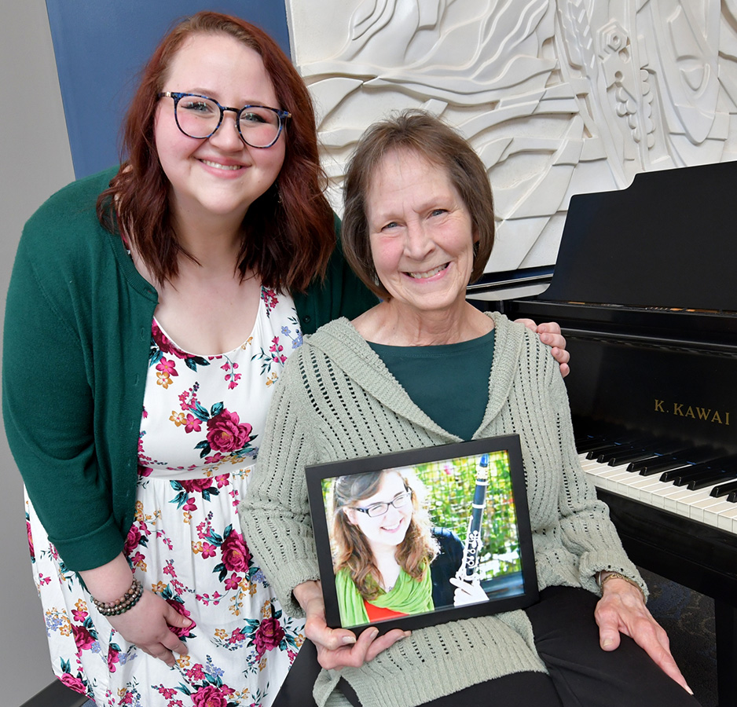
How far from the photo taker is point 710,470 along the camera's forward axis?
5.48 ft

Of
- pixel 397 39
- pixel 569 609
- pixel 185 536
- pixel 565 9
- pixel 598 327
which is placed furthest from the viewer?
pixel 565 9

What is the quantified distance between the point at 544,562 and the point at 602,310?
878 mm

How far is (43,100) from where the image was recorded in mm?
2252

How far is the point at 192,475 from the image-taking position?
4.65 ft

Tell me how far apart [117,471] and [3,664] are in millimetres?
1401

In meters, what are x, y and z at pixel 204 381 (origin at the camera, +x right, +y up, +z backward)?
(-0.34, -0.06, -1.36)

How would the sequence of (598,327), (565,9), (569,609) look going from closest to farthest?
(569,609), (598,327), (565,9)

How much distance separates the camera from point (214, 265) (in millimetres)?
1426

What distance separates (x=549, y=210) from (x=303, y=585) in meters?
2.65

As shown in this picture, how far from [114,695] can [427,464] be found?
3.21ft

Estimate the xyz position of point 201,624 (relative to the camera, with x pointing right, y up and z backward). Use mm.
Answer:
(-375, -607, -1477)

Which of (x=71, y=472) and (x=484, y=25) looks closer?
(x=71, y=472)

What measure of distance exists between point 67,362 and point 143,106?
50cm

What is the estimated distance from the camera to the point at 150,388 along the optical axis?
1.33 metres

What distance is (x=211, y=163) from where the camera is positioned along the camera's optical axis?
3.95 ft

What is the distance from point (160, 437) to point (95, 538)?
232mm

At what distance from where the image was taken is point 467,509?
1.11 m

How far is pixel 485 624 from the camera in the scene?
1.12m

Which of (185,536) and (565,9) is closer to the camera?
(185,536)

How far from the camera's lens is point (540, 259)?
11.2ft

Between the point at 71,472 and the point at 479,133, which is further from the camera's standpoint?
the point at 479,133

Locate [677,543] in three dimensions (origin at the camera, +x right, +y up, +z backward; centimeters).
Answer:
(75, -46, -160)
